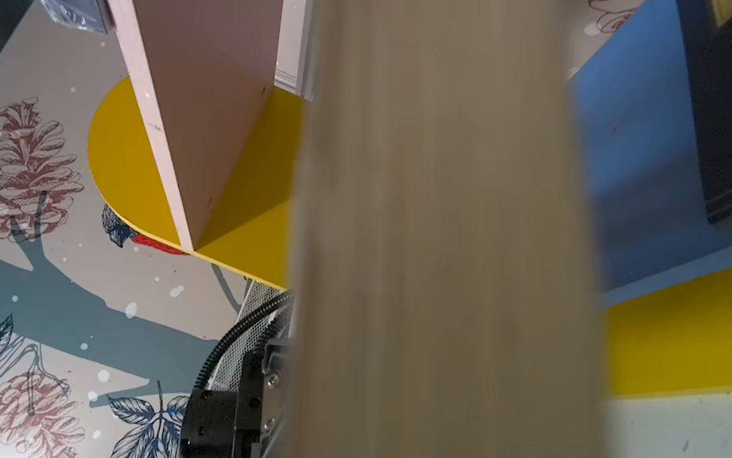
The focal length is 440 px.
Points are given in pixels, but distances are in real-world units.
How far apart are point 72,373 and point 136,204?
0.444 meters

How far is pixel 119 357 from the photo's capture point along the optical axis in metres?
0.709

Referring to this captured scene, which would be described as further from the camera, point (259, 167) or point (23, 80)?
point (23, 80)

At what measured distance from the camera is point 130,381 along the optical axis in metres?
0.704

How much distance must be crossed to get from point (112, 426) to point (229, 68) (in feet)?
2.036

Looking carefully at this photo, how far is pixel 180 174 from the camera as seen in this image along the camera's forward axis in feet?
0.957

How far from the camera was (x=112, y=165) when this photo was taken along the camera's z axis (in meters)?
0.416

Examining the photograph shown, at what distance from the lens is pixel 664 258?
0.214m

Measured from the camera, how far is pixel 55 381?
0.680m

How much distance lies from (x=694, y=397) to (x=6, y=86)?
1044mm

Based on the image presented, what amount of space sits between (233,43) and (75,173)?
62.3 cm

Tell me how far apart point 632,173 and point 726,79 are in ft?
0.275

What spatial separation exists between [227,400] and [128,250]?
0.535m

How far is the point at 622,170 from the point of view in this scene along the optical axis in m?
0.271

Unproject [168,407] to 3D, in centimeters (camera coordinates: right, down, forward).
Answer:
(-32.2, 27.2, 70.7)

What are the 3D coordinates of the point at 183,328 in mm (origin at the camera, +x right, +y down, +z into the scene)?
(-311, 159, 744)

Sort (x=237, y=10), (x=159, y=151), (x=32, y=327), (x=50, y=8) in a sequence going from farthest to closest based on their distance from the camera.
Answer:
(x=32, y=327), (x=237, y=10), (x=159, y=151), (x=50, y=8)

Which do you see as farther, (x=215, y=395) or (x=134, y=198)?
(x=134, y=198)

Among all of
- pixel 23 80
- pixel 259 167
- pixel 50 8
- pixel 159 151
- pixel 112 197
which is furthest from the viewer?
pixel 23 80

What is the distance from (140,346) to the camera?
72.1 cm

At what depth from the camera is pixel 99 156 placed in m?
0.416

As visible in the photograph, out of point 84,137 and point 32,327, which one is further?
point 84,137

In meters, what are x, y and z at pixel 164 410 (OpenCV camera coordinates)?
(-0.327, 0.276, 0.705)
